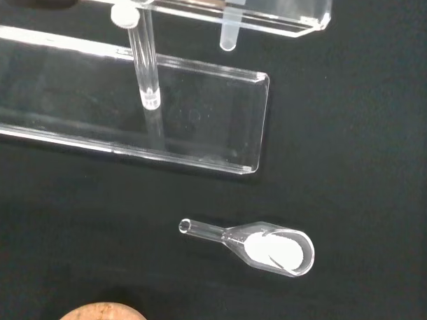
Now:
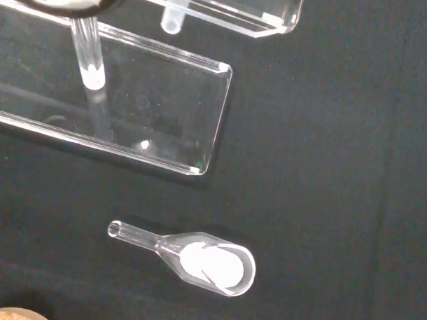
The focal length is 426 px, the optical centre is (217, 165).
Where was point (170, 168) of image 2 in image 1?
[225, 169]
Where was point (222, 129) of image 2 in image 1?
[266, 130]
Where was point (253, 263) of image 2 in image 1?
[311, 245]
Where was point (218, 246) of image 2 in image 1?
[277, 232]
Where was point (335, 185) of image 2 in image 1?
[378, 169]
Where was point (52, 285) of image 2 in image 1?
[137, 280]
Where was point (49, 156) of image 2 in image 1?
[121, 170]
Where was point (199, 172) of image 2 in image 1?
[252, 170]
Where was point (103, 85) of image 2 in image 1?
[159, 105]
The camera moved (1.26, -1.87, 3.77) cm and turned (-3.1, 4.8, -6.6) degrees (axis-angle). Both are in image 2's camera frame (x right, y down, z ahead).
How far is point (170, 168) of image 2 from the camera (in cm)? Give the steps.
Match in image 1: (225, 169)
Lens distortion: small
With the camera's turn undone = (225, 169) rotated by (3.1, -4.8, 6.6) degrees = (190, 145)
Disparity in y = 145 − 168 = -23 px
Pixels from centre = 145 − 165 = -20 px
Depth = (focal length × move down − pixels from centre × move ahead) / disparity = (426 × (-1.87) − (-20) × 3.77) / (-23) = (-796.62 − (-75.4)) / (-23) = -721.22 / (-23) = 31.4 cm
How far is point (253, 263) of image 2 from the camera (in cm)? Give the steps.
Match in image 1: (311, 245)
Lens distortion: small
With the camera's turn undone = (311, 245) rotated by (3.1, -4.8, 6.6) degrees = (265, 228)
Disparity in y = 228 − 263 = -35 px
Pixels from centre = 228 − 165 = 63 px
Depth = (focal length × move down − pixels from centre × move ahead) / disparity = (426 × (-1.87) − 63 × 3.77) / (-35) = (-796.62 − 237.51) / (-35) = -1034.13 / (-35) = 29.5 cm
